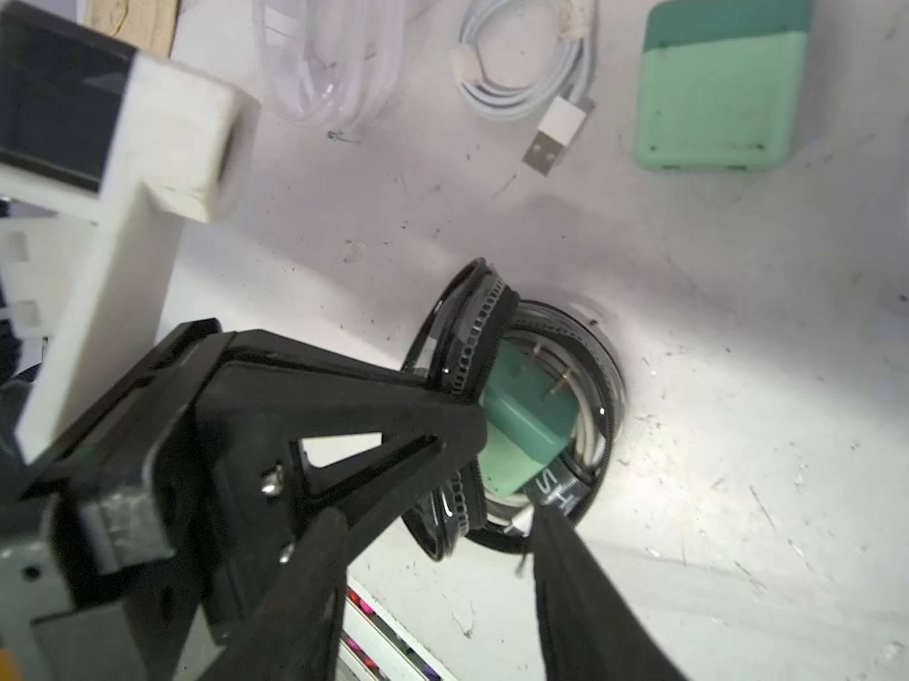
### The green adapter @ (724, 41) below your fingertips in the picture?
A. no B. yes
A.

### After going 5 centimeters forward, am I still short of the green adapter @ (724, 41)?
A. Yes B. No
A.

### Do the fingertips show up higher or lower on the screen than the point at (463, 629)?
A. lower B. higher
B.

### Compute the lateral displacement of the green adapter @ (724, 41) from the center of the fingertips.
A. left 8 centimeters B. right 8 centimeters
B.

